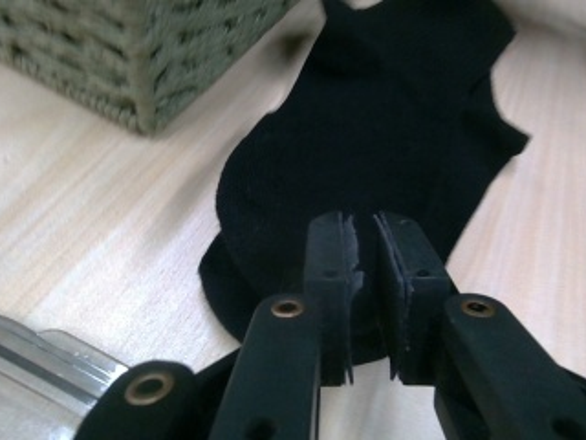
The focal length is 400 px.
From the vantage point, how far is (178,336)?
125 millimetres

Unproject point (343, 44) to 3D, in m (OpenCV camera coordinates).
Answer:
(0.027, -0.093, 0.209)

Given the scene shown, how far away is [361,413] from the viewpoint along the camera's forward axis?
0.405ft

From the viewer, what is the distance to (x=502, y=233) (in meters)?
0.175

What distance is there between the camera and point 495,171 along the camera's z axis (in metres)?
0.194

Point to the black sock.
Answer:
(374, 154)

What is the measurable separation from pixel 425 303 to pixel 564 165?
0.200 m

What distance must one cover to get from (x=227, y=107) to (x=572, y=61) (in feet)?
0.861

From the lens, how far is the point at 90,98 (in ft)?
0.508

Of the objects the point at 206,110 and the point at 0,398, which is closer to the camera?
the point at 0,398

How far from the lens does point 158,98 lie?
148 millimetres

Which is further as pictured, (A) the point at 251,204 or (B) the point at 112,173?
(B) the point at 112,173

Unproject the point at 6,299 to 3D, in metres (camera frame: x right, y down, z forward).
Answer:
(-0.082, 0.023, 0.121)

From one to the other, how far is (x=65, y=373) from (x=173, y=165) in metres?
0.078

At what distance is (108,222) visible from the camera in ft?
0.456

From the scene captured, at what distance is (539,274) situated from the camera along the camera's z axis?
167 mm

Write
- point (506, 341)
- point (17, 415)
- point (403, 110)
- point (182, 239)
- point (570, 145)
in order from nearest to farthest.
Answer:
point (506, 341) < point (17, 415) < point (182, 239) < point (403, 110) < point (570, 145)

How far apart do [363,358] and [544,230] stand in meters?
0.119
